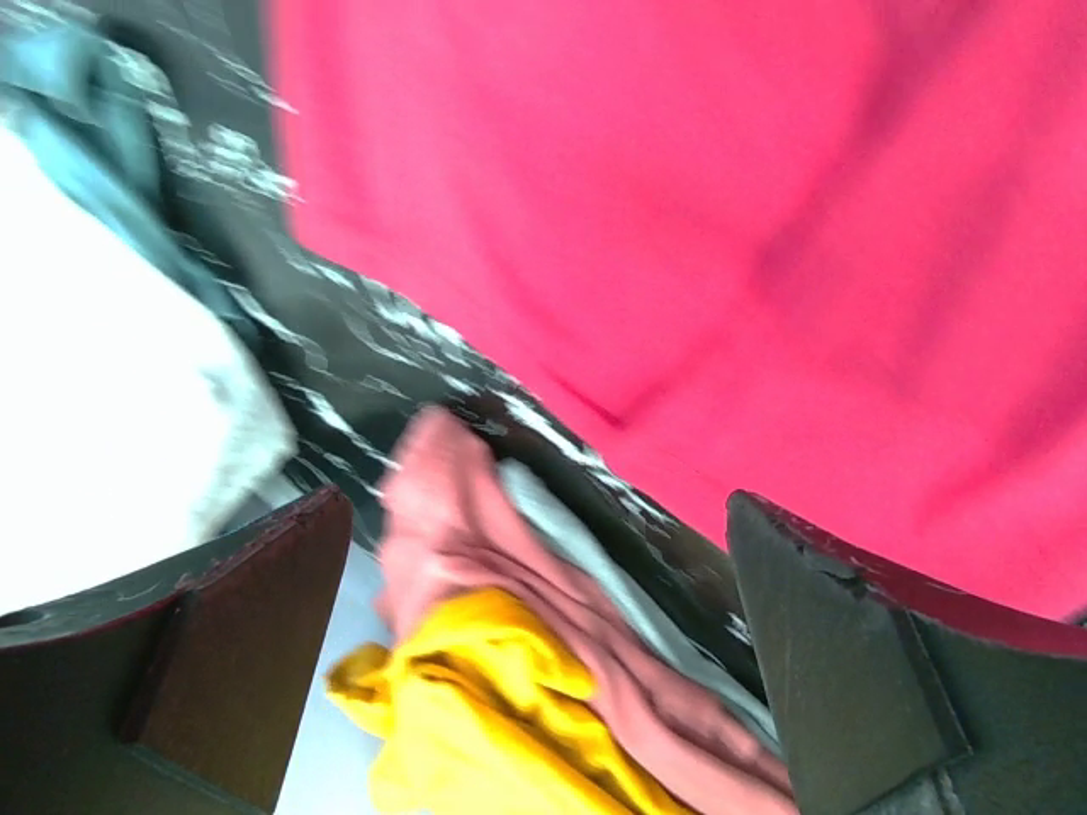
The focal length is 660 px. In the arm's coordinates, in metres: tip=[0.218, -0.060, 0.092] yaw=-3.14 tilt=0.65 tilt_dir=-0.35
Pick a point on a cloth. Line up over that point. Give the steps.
Cloth: pixel (765, 238)
Where the gripper would land: (696, 345)
Gap right in the image ≈ 0.014 m
Gap up in the image ≈ 0.038 m
Image right, in the arm's axes = (cos(yaw), sin(yaw)) = (cos(-3.14), sin(-3.14)) = (-1.000, -0.002)
Image up, in the arm's axes = (-sin(yaw), cos(yaw)) = (0.002, -1.000)
Move = gap right · image right + gap up · image up = 0.014 · (-1.000, -0.002) + 0.038 · (0.002, -1.000) = (-0.014, -0.038) m
Goal = tip + move = (0.218, -0.060) + (-0.014, -0.038) = (0.204, -0.098) m
Length of the move = √((-0.014)² + (-0.038)²) = 0.040 m
Lined up before the move (within 0.02 m)? 0.040 ≥ 0.02, so no
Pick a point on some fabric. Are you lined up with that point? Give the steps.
Fabric: pixel (556, 525)
Where the gripper would land: (696, 345)
Gap right in the image ≈ -0.044 m
Gap up in the image ≈ -0.102 m
Image right, in the arm's axes = (cos(yaw), sin(yaw)) = (cos(-3.14), sin(-3.14)) = (-1.000, -0.002)
Image up, in the arm's axes = (-sin(yaw), cos(yaw)) = (0.002, -1.000)
Move = gap right · image right + gap up · image up = -0.044 · (-1.000, -0.002) + (-0.102) · (0.002, -1.000) = (0.044, 0.102) m
Goal = tip + move = (0.218, -0.060) + (0.044, 0.102) = (0.262, 0.042) m
Length of the move = √(0.044² + 0.102²) = 0.111 m
Lined up (within 0.02 m)? 0.111 ≥ 0.02, so no
